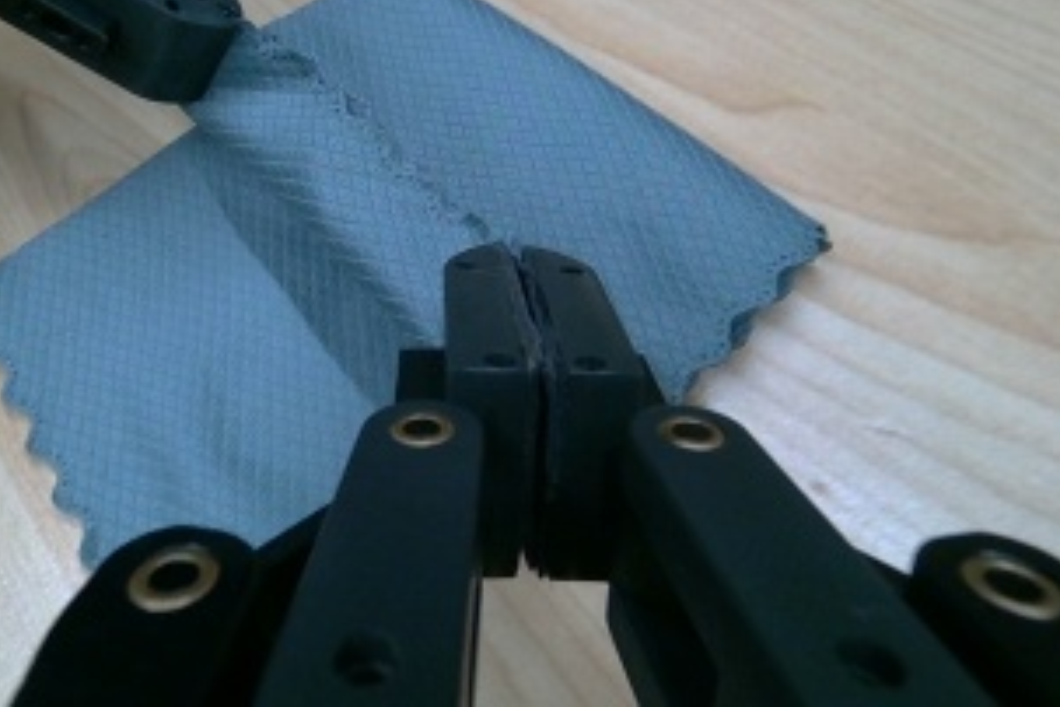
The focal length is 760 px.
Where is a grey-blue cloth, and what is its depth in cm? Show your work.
Position in the image: (201, 320)
Edge pixels: (27, 414), (662, 121)
Apparent span = √((662 − 27)² + (414 − 121)²) = 699 px
True span ≈ 14.1 cm
Depth = focal length × true span ÷ apparent span = 760 × 14.1 ÷ 699 = 15.3 cm
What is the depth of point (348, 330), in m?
0.14
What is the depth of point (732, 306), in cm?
12.7
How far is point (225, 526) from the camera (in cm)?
12.0
